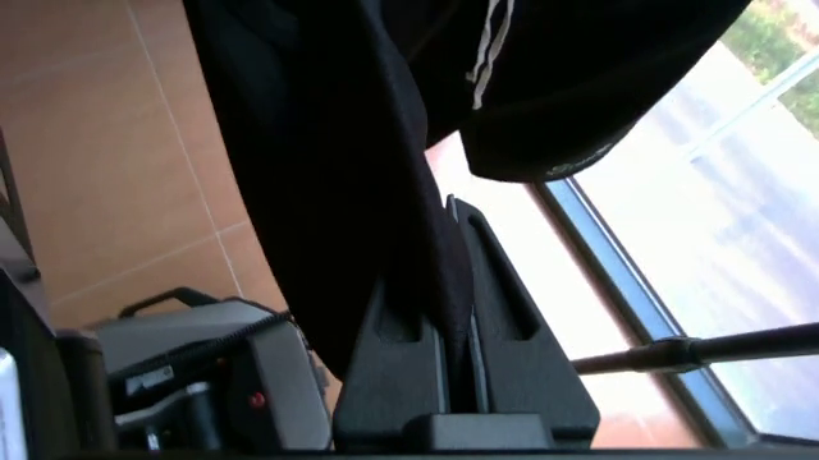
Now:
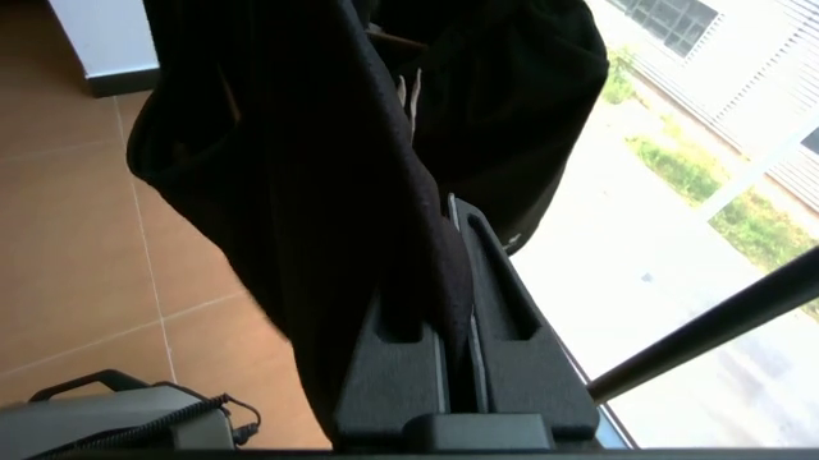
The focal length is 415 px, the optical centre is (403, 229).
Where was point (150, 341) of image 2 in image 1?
[210, 254]
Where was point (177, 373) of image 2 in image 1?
[241, 284]
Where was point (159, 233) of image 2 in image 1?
[198, 146]
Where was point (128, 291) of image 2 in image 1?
[181, 207]
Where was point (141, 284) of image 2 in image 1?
[191, 199]
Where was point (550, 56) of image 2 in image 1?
out of view
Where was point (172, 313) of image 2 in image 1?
[226, 227]
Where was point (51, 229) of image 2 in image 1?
[94, 147]
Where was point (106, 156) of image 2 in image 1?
[129, 64]
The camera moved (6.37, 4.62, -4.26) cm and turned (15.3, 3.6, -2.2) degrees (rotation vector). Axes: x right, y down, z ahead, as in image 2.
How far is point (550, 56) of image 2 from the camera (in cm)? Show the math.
In image 1: out of view, so can't triangulate
Estimated depth ≈ 34.4 cm
